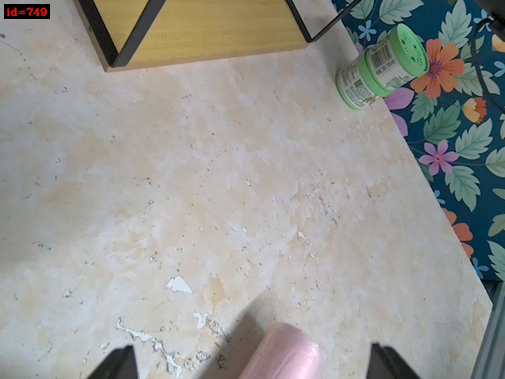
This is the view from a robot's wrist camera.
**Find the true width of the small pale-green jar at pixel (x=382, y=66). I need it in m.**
approximately 0.08 m

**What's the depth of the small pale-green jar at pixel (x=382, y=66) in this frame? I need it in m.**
approximately 0.46 m

